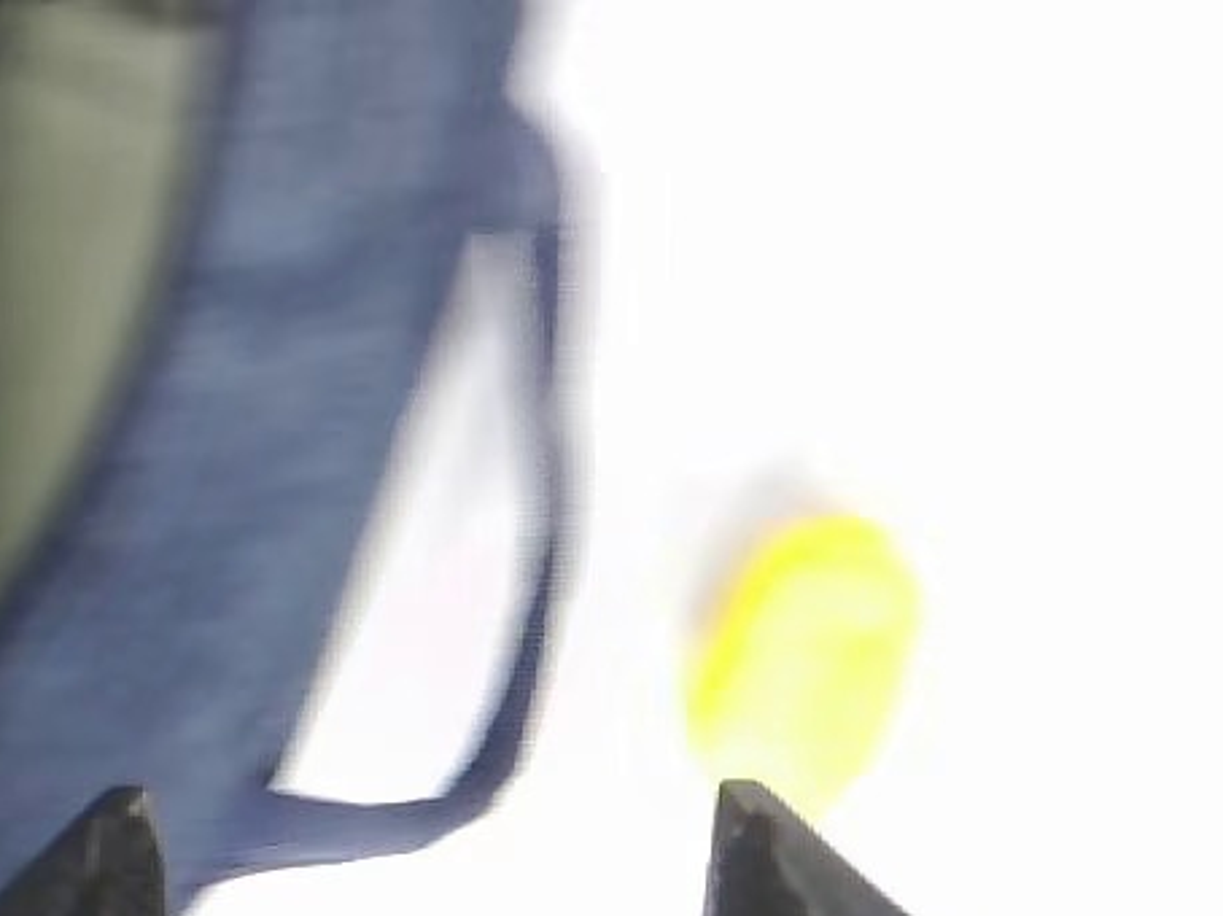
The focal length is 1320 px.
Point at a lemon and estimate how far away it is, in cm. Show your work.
Position in the image: (801, 664)
Edge pixels: (712, 608), (898, 701)
Apparent span = √((898 - 712)² + (701 - 608)²) = 208 px
Real span ≈ 4.8 cm
Distance from the camera = focal length × real span / apparent span = 1320 × 4.8 / 208 = 30.5 cm
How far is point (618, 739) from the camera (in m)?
0.339
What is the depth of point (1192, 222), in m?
0.261
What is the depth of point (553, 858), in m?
0.354
